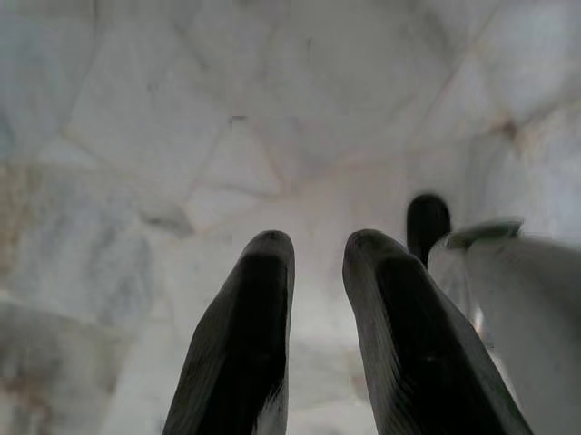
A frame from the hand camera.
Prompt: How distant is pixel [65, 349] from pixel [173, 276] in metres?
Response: about 0.352 meters

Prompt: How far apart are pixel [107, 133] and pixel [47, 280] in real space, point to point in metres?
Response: about 0.368 meters

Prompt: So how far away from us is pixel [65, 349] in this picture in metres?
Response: about 0.848 meters

